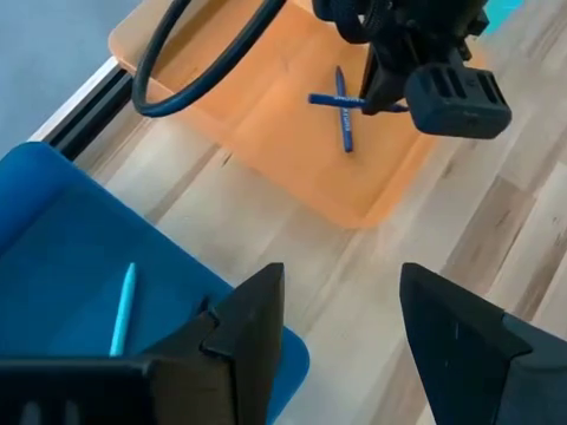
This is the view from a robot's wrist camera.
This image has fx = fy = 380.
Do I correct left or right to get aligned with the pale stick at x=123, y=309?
left
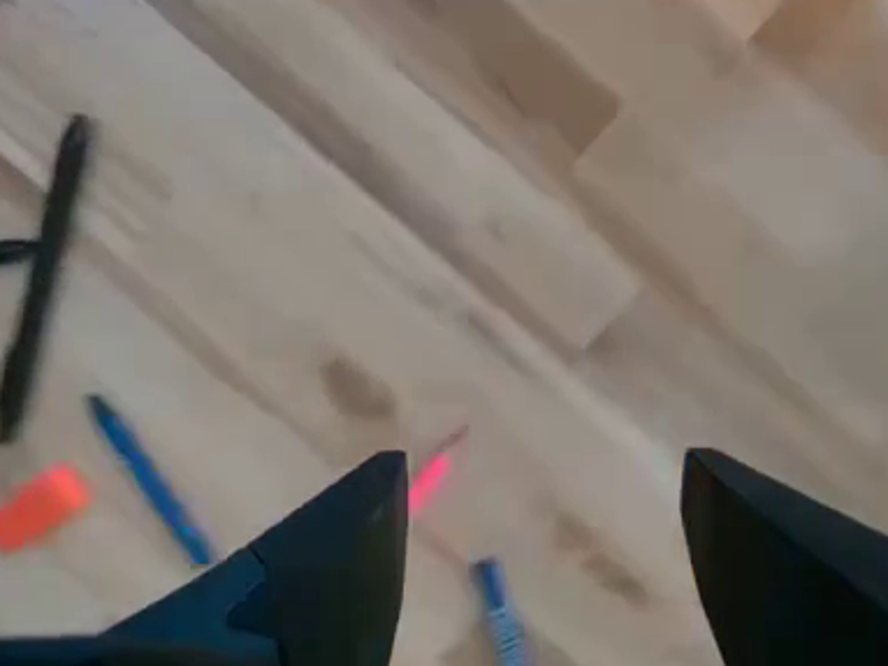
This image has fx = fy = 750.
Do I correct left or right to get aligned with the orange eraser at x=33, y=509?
left
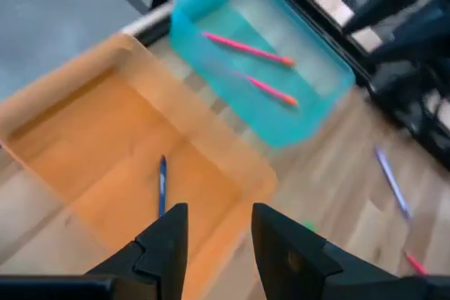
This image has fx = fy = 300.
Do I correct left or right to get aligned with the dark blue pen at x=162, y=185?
left
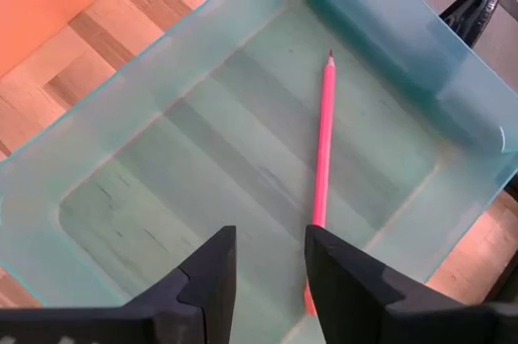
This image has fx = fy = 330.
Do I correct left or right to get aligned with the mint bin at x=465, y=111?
right
